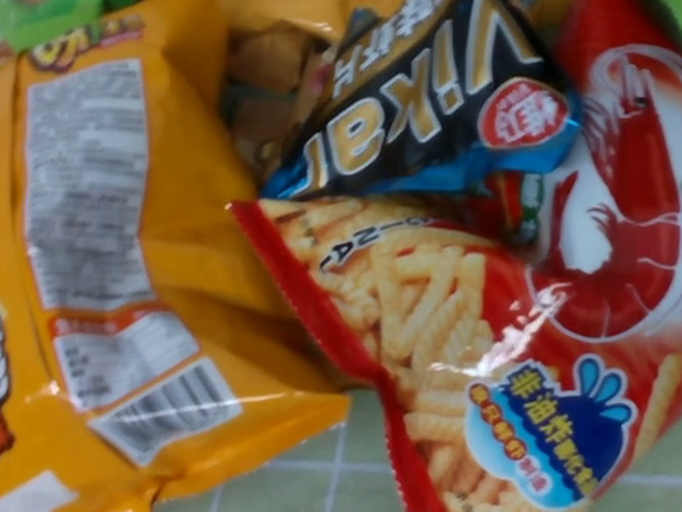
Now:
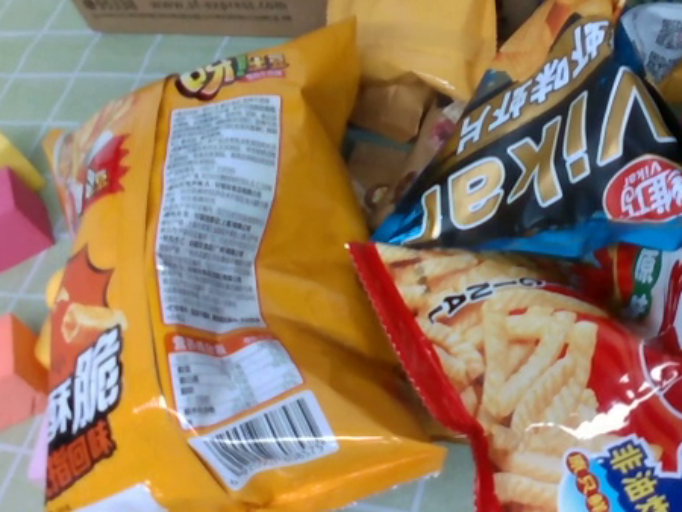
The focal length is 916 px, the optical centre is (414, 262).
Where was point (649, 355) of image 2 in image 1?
[537, 279]
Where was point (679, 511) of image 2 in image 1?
[583, 427]
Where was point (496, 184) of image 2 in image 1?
[375, 125]
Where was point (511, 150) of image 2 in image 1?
[385, 89]
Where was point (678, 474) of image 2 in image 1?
[577, 392]
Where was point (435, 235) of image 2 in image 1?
[322, 184]
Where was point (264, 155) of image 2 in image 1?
[130, 123]
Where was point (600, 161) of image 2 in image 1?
[471, 89]
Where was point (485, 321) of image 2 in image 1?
[375, 266]
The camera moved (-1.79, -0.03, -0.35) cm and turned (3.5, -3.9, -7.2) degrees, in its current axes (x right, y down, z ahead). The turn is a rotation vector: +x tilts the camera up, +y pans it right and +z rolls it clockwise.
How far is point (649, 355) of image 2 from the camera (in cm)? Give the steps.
Match in image 1: (537, 279)
Lens distortion: small
Without the rotation = (537, 279) rotated by (-3.5, 3.9, 7.2) degrees = (595, 355)
Disparity in x = 595 - 649 = -54 px
Pixels from centre = 595 - 414 = 181 px
Depth = (focal length * move right - pixels from centre * move ahead) / disparity = (916 * (-1.79) - 181 * (-0.35)) / (-54) = (-1639.64 - (-63.35)) / (-54) = -1576.29 / (-54) = 29.2 cm
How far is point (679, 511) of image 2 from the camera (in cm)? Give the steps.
Match in image 1: (583, 427)
Lens distortion: small
Without the rotation = (583, 427) rotated by (-3.5, 3.9, 7.2) degrees = (625, 513)
Disparity in x = 625 - 679 = -54 px
Pixels from centre = 625 - 414 = 211 px
Depth = (focal length * move right - pixels from centre * move ahead) / disparity = (916 * (-1.79) - 211 * (-0.35)) / (-54) = (-1639.64 - (-73.85)) / (-54) = -1565.79 / (-54) = 29.0 cm
